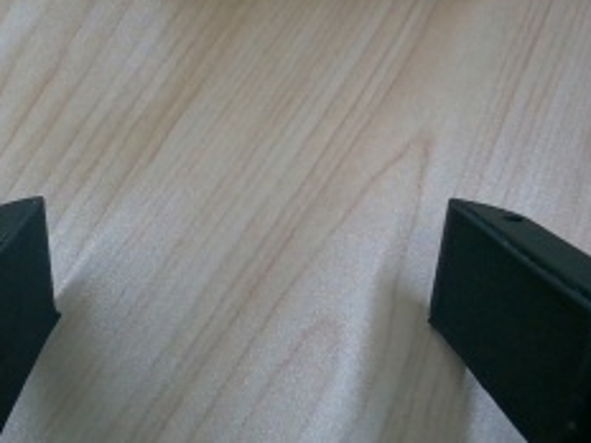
So which is further, the point at column 452, row 362 or the point at column 368, row 34? -> the point at column 368, row 34
Quick one: the point at column 526, row 85 or the point at column 113, row 115, which is farther out from the camera? -> the point at column 526, row 85
the depth at the point at column 126, row 217? -> 10.8 cm
